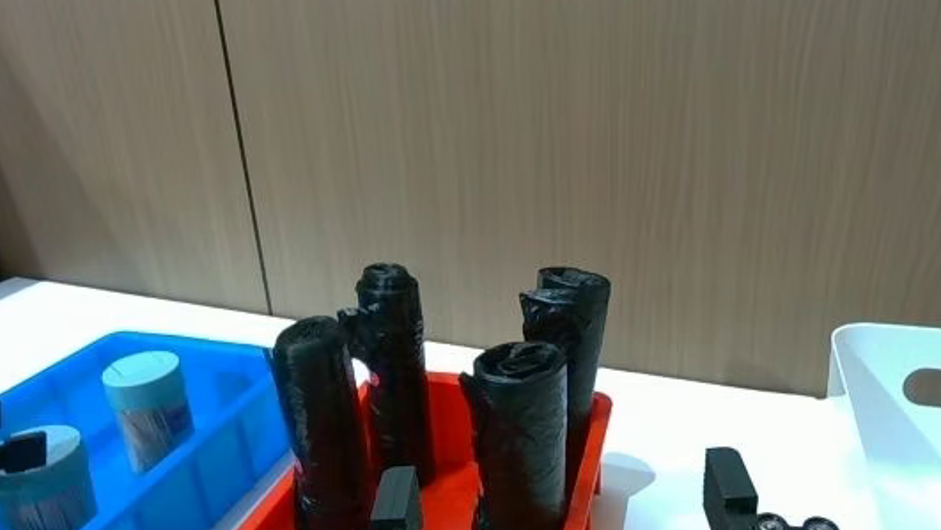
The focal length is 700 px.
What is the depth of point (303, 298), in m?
0.751
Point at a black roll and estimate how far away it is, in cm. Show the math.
Pixel: (311, 364)
Opposite edges: (291, 439), (363, 428)
Span in pixels = √((363 − 291)² + (439 − 428)²) = 73 px
Real span ≈ 3.8 cm
Distance = focal length × real span ÷ span in pixels = 700 × 3.8 ÷ 73 = 36.4 cm
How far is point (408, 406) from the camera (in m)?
0.476
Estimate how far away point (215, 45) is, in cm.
67.1
